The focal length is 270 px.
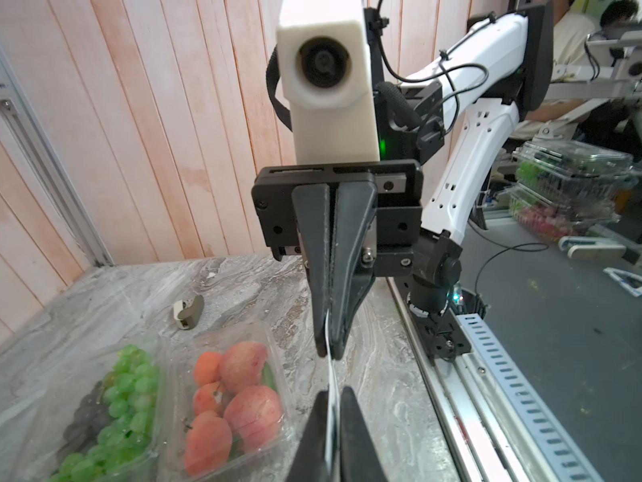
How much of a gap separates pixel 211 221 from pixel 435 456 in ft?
2.125

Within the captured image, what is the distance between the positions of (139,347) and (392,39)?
67.9cm

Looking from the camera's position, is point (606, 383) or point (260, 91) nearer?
point (606, 383)

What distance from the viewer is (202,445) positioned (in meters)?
0.274

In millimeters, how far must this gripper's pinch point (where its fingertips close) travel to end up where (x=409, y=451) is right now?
285

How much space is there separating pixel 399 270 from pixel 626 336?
0.488 metres

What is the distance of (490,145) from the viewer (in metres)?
0.373

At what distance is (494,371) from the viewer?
0.363m

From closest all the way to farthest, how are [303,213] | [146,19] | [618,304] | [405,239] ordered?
[303,213], [405,239], [618,304], [146,19]

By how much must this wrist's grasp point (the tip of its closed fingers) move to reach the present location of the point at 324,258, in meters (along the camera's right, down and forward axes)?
(-0.004, -0.045, 0.030)

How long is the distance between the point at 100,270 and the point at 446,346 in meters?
0.773

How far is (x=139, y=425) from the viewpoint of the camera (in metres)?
0.304

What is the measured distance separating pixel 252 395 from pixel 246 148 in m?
0.498

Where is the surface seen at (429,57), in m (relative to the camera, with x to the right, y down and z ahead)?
(0.231, -0.365, 0.567)

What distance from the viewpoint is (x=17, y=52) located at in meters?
0.551

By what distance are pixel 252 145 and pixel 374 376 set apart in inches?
20.40

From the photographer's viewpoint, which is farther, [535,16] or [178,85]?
[178,85]

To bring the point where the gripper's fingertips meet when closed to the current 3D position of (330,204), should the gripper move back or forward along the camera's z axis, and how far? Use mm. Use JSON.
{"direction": "forward", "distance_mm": 48}

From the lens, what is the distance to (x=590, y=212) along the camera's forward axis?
0.559 m

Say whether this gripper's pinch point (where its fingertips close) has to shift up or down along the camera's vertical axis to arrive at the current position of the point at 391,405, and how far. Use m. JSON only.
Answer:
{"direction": "down", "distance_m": 0.148}

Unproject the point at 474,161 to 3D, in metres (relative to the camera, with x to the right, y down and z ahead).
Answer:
(0.222, -0.107, 0.378)

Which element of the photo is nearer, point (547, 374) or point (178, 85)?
point (547, 374)

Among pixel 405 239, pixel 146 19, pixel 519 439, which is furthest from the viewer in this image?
pixel 146 19

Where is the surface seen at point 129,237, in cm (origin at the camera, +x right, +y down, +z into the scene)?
(-49.2, -0.7, 72.5)

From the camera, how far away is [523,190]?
2.196 feet

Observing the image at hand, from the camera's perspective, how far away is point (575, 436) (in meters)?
0.290

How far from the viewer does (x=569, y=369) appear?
35.4 centimetres
